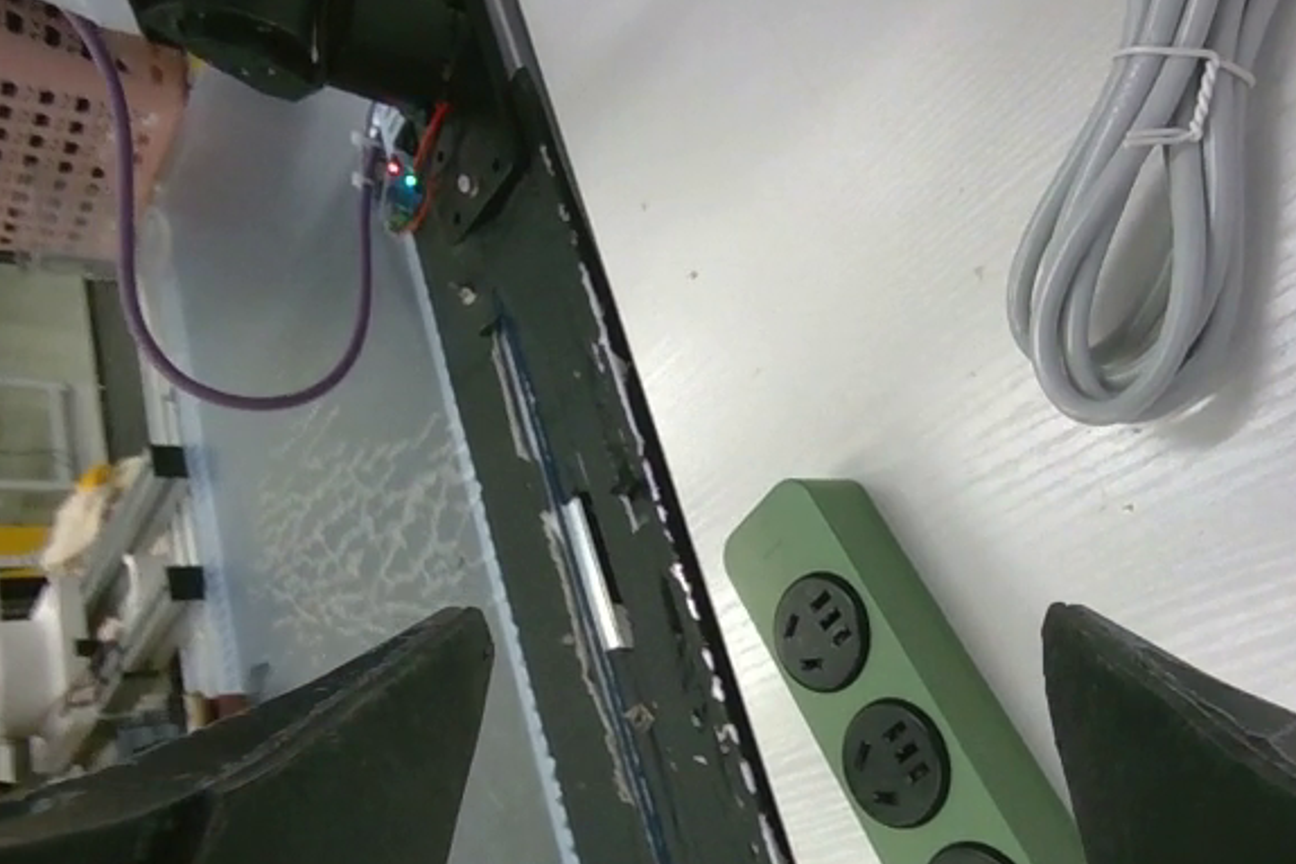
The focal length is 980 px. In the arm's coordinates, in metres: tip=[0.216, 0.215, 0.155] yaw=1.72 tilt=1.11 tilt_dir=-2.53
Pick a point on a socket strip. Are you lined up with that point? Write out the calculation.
Socket strip: at (811, 533)
Going straight down, the gripper lands at: (1135, 592)
Offset right in the image ≈ -0.090 m
Offset up in the image ≈ 0.016 m
Image right, in the arm's axes = (cos(yaw), sin(yaw)) = (cos(1.72), sin(1.72)) = (-0.149, 0.989)
Image up, in the arm's axes = (-sin(yaw), cos(yaw)) = (-0.989, -0.149)
Move = offset right × image right + offset up × image up = -0.090 × (-0.149, 0.989) + 0.016 × (-0.989, -0.149) = (-0.002, -0.091) m
Target = tip + move = (0.216, 0.215) + (-0.002, -0.091) = (0.214, 0.124) m
Length of the move = √((-0.002)² + (-0.091)²) = 0.091 m
Lined up (within 0.02 m)? 0.091 ≥ 0.02, so no
